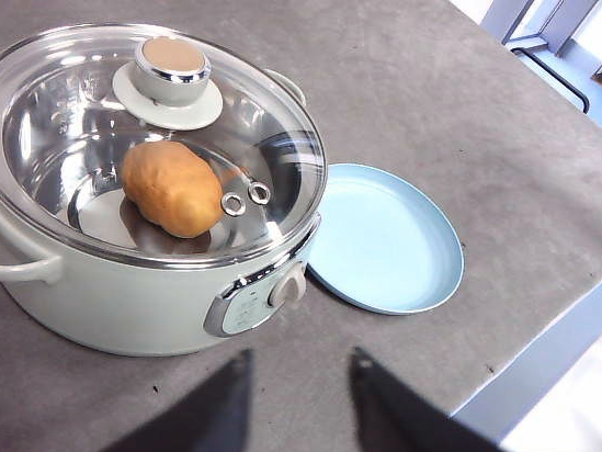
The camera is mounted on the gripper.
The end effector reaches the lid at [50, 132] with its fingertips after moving 191 millimeters to the left, 32 millimeters up and 276 millimeters forward.
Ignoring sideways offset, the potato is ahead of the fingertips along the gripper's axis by 253 millimeters.
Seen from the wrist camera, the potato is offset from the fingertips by 95 millimeters to the left.
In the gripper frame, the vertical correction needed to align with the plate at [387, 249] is 104 millimeters down.
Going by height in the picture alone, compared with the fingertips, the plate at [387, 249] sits higher.
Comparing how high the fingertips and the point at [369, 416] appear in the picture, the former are higher.
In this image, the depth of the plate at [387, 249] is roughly 543 millimeters.
